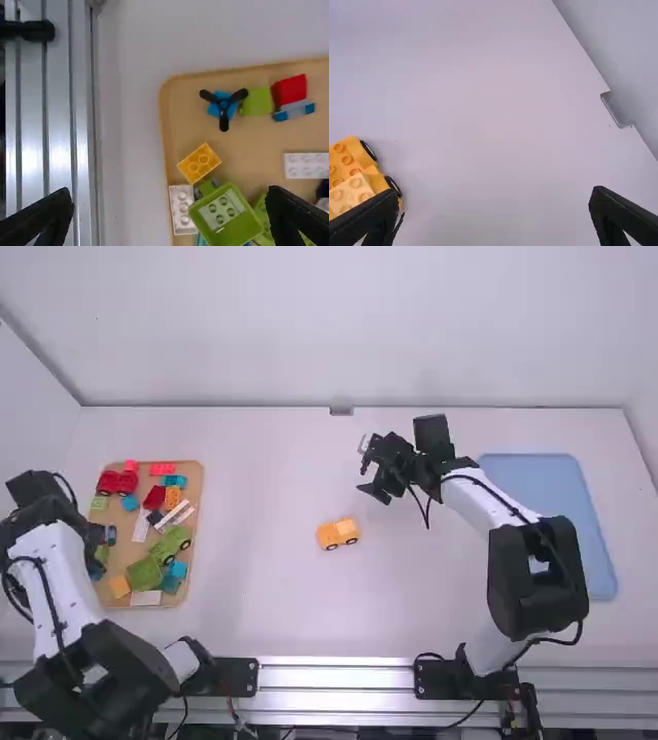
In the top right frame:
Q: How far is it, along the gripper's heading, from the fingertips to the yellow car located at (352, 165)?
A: roughly 91 mm
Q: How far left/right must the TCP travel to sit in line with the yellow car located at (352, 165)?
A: 143 mm to the left
